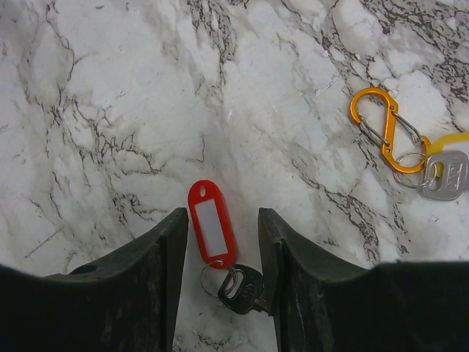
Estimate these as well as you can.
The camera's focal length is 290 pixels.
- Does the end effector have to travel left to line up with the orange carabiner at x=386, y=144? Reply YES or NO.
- NO.
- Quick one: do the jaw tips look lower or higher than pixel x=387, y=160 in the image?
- The jaw tips are lower in the image.
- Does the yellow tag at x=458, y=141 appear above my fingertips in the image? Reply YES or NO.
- YES.
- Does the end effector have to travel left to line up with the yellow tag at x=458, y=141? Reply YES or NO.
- NO.
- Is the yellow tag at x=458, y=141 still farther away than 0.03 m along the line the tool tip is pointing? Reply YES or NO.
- NO.
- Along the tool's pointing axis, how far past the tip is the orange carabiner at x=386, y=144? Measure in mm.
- I'd say 25 mm.
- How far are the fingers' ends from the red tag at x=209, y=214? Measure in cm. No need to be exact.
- The gap is 1 cm.
